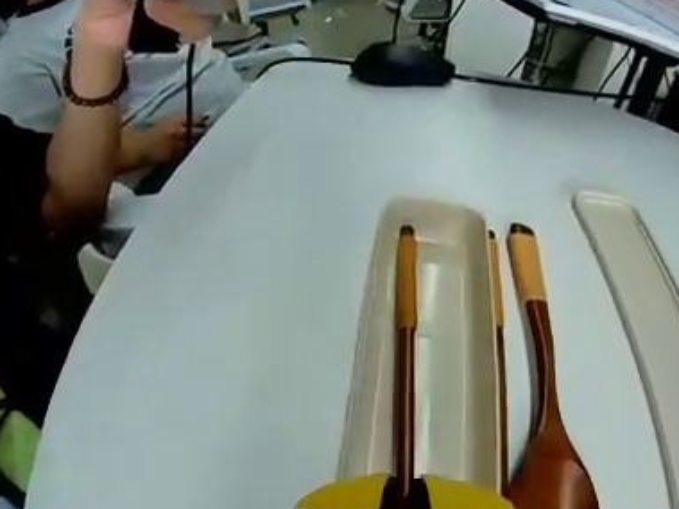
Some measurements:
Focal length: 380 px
The estimated depth of point (137, 137) from the camera is 494 mm.
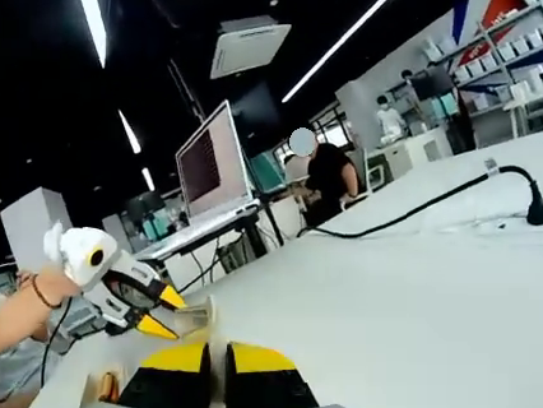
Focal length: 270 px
The estimated depth of point (107, 282) from the camera is 294 mm.
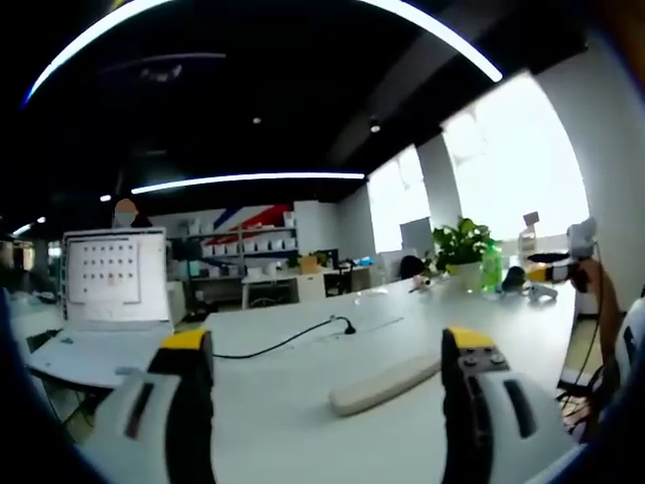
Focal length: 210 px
The estimated depth of point (431, 241) from the camera is 2721 mm.
